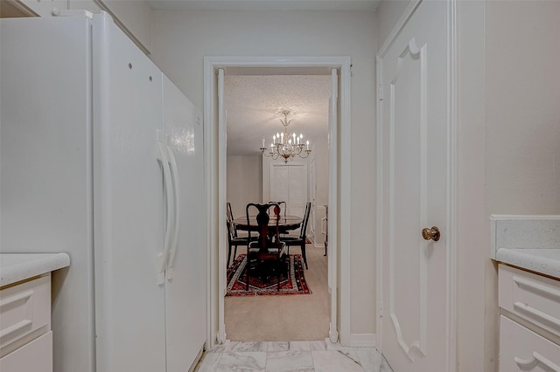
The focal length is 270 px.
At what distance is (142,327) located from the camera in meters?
1.02

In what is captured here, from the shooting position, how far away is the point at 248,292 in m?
3.01

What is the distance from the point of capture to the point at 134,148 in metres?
0.97

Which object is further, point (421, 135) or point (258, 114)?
point (258, 114)

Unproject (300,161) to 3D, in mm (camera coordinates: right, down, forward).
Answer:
(546, -662, 7207)

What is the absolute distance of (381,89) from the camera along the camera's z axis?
1.81 m

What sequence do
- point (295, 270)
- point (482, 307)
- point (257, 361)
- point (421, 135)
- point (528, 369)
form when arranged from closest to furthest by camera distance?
point (528, 369)
point (482, 307)
point (421, 135)
point (257, 361)
point (295, 270)

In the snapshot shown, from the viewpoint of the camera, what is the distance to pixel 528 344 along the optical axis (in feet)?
2.60

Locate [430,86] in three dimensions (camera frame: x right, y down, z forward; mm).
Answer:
(681, -455, 1231)

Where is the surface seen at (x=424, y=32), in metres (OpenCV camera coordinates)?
(0.68, -0.72, 1.27)

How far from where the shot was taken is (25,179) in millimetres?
824

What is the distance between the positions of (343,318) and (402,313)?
1.72 feet

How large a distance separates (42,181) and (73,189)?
0.10m

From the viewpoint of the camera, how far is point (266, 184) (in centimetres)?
720

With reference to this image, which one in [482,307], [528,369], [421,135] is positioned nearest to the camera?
[528,369]

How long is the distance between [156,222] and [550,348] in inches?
52.4

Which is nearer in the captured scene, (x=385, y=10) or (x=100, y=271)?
(x=100, y=271)

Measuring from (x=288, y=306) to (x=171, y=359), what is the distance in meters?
1.53

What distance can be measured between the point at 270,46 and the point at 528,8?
1.41 m

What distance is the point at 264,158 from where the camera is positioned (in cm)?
721

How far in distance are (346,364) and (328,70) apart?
6.59ft

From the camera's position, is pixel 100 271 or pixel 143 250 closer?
pixel 100 271

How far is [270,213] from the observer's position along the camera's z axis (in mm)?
6414
